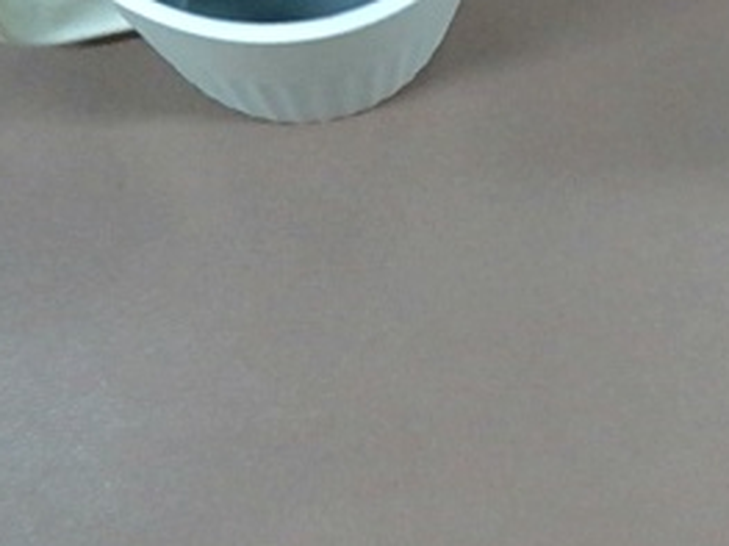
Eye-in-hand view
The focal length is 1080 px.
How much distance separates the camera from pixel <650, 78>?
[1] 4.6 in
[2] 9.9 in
2
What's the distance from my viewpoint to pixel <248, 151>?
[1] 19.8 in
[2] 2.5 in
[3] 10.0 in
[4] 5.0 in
3
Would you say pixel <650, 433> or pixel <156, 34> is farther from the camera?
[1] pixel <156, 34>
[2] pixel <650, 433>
2
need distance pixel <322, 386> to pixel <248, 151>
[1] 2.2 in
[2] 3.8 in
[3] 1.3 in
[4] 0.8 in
1
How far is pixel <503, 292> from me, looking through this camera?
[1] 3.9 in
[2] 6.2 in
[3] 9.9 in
3
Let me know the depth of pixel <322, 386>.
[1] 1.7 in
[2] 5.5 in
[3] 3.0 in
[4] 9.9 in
4
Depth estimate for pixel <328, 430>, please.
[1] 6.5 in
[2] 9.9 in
2
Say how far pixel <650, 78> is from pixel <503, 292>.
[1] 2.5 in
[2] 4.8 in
1
